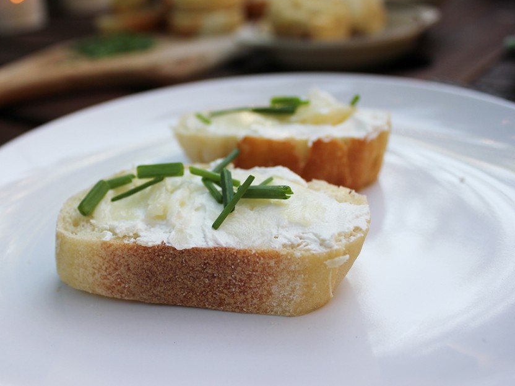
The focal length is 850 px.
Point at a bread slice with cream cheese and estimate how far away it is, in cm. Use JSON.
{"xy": [216, 258], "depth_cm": 21.2}
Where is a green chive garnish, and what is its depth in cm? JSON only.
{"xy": [232, 202], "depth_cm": 21.0}
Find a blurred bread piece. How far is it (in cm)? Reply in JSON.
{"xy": [297, 140], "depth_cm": 25.6}
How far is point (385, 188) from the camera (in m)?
0.250
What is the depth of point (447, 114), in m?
0.275
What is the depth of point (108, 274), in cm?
21.7
